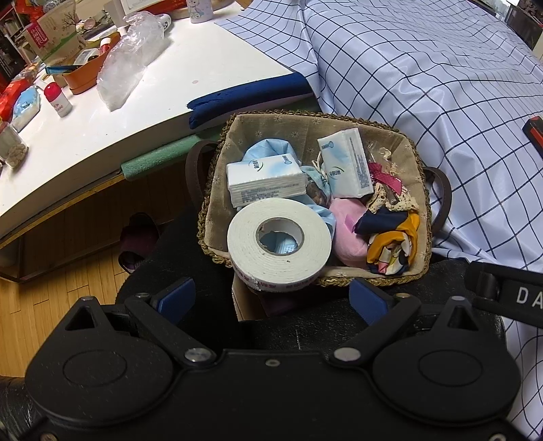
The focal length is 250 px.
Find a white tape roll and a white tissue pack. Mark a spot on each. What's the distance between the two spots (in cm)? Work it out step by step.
White tape roll: at (264, 270), depth ≈ 19.4 cm
White tissue pack: at (270, 176), depth ≈ 23.5 cm
Difference in the image plane ≈ 8.0 cm
Depth difference = 23.5 − 19.4 = 4.1 cm
Distance = √(difference in the image plane² + depth difference²) = √(8.0² + 4.1²) = 9.0 cm
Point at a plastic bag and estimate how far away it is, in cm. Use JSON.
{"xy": [125, 64], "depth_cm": 36.2}
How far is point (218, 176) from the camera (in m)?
0.257
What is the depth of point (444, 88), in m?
0.229
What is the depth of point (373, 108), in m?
0.300
